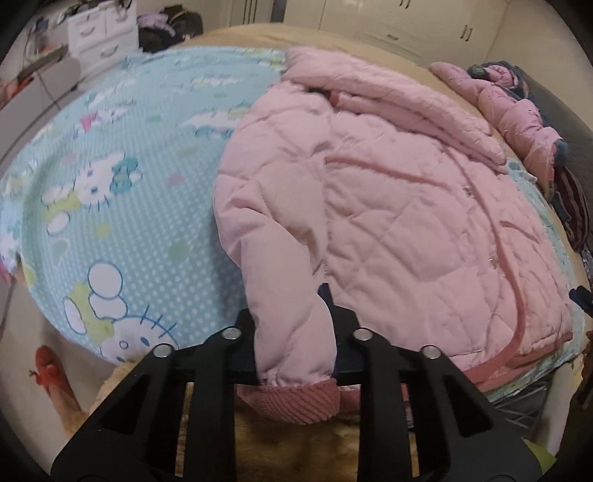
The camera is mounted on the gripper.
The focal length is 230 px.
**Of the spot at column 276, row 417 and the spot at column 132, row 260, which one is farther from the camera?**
the spot at column 132, row 260

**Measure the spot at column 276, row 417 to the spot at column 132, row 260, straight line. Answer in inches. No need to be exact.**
about 6 in

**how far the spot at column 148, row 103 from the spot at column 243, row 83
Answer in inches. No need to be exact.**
about 6 in

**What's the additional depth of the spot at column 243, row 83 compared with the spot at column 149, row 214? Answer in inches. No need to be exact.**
about 6 in

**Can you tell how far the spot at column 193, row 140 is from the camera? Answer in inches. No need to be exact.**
about 9 in

